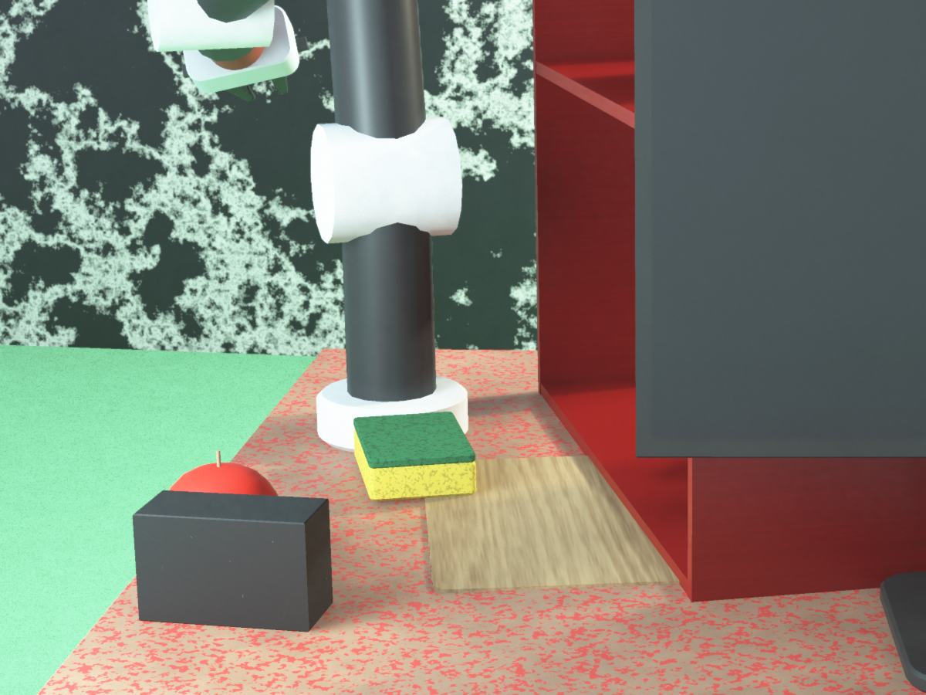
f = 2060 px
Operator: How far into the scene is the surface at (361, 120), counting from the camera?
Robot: 4.9 ft.
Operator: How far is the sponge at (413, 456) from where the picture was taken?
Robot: 4.6 ft.
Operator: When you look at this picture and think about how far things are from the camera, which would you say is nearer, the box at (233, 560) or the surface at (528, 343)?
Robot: The box at (233, 560).
